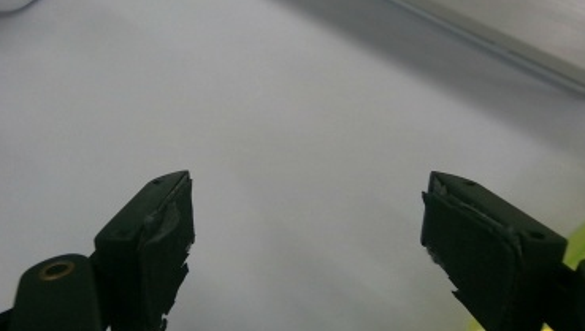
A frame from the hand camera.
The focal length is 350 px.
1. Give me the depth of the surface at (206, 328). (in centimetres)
17.5
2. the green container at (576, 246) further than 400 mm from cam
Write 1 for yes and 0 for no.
0
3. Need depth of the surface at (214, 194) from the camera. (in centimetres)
20.4
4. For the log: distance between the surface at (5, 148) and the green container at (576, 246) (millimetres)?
346
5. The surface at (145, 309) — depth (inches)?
2.7
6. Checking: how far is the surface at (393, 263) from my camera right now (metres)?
0.181
